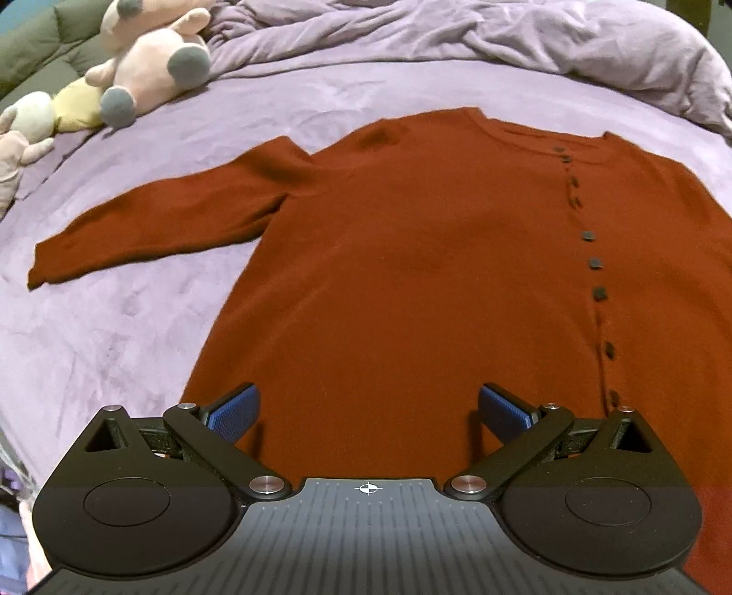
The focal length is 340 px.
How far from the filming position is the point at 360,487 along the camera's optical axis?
6.1cm

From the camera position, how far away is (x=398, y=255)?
0.716 feet

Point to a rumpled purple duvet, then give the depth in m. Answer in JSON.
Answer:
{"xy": [502, 41], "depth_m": 0.477}

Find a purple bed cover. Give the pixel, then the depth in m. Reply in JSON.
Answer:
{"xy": [114, 330], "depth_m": 0.221}

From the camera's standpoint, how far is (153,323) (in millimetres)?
222

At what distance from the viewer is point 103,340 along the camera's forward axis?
0.709 ft

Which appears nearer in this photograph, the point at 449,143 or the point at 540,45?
the point at 449,143

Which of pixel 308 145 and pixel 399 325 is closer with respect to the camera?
pixel 399 325

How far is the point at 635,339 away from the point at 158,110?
0.89 meters

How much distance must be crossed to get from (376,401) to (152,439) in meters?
0.11

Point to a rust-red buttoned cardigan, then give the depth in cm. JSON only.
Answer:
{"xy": [412, 274], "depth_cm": 21.0}

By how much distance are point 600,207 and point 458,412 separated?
0.22 m

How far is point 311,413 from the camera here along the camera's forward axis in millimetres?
165

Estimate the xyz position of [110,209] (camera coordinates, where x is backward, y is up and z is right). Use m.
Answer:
(-0.313, 0.109, -0.306)

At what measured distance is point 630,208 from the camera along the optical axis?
23.5cm

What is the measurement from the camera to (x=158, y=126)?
1.638 feet

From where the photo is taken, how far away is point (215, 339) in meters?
0.19

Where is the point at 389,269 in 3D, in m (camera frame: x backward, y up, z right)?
(-0.213, 0.020, 0.014)

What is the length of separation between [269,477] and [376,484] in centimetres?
2.2

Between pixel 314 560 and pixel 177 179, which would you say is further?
pixel 177 179
